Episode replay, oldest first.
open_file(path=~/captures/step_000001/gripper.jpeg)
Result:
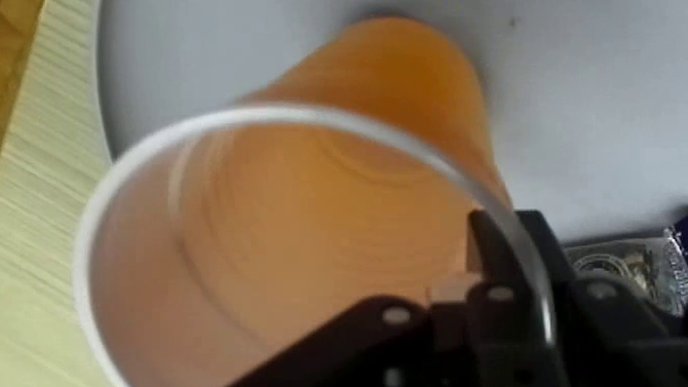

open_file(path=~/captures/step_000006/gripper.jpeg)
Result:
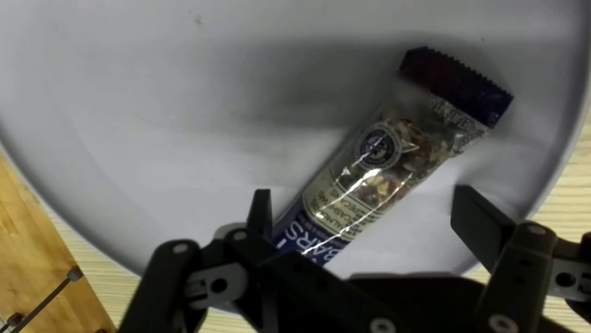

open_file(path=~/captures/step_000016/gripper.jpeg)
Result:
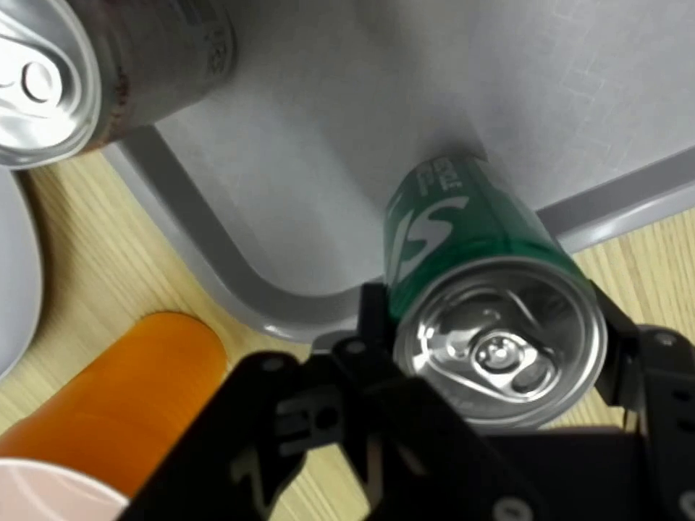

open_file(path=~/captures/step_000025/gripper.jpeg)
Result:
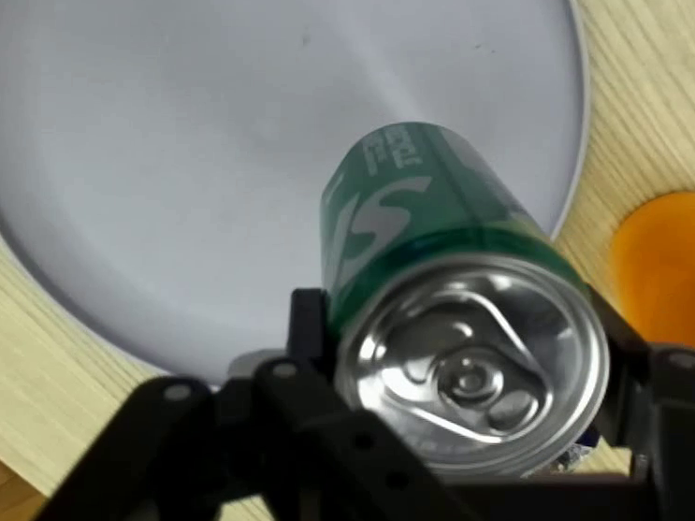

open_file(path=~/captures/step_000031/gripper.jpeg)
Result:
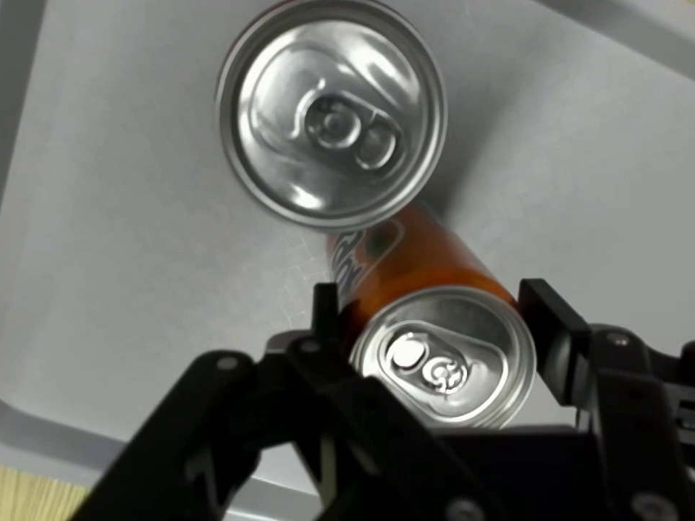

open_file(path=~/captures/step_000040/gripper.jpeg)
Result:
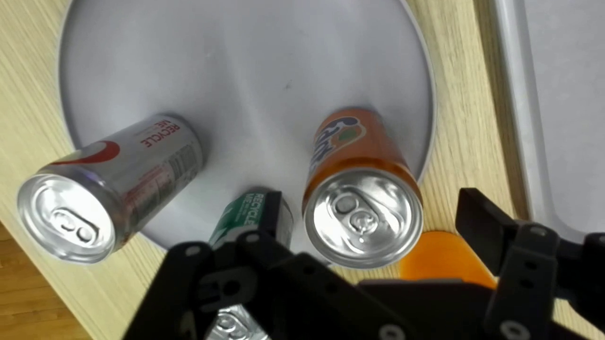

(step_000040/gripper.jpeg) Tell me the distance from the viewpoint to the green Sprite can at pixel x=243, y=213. The estimated depth of the green Sprite can at pixel x=243, y=213 from the camera is 0.239 metres.
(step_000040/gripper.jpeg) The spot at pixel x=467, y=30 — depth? In camera coordinates, the spot at pixel x=467, y=30 has a depth of 0.216 metres.
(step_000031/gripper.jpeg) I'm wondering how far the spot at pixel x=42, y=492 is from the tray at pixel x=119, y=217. The straight-line distance between the tray at pixel x=119, y=217 and the spot at pixel x=42, y=492 is 0.167 metres.
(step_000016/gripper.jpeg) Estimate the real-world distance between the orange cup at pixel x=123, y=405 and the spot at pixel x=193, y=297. distance from the orange cup at pixel x=123, y=405 to the spot at pixel x=193, y=297 is roughly 0.071 metres
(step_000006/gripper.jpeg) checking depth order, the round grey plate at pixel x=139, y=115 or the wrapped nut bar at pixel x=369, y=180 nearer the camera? Comparing the round grey plate at pixel x=139, y=115 with the wrapped nut bar at pixel x=369, y=180, the nearer to the camera is the wrapped nut bar.
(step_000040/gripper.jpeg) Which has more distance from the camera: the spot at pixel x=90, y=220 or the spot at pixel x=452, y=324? Of the spot at pixel x=452, y=324 and the spot at pixel x=90, y=220, the one with the larger depth is the spot at pixel x=90, y=220.
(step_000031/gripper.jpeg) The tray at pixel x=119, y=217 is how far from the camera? From the lens, the tray at pixel x=119, y=217 is about 0.230 metres away.
